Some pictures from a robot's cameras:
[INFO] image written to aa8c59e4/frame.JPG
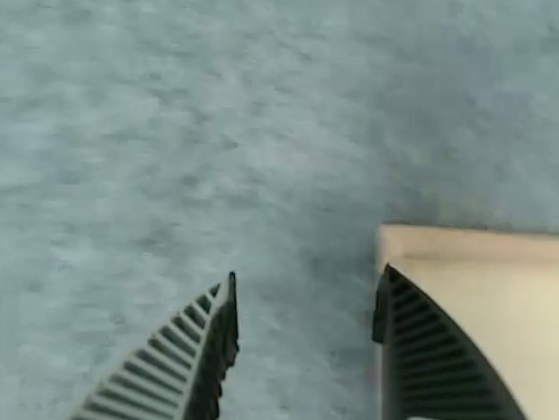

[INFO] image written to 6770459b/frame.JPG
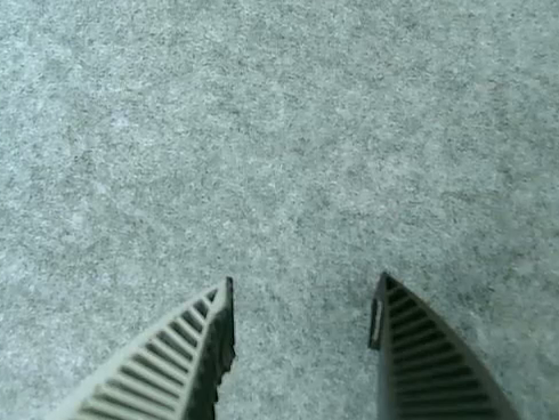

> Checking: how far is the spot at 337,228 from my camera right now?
Roughly 8.2 in.
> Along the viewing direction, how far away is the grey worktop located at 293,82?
Roughly 8.9 in.
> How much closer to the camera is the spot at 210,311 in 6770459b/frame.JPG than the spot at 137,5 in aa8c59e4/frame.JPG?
3.6 in.
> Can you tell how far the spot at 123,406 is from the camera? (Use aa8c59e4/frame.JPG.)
Roughly 3.4 in.
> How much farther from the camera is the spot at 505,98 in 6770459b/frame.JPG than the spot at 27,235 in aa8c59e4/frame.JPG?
1.4 in.
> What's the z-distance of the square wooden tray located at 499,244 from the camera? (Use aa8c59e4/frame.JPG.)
Roughly 7.5 in.
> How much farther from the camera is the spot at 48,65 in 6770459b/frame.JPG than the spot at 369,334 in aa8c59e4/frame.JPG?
1.6 in.
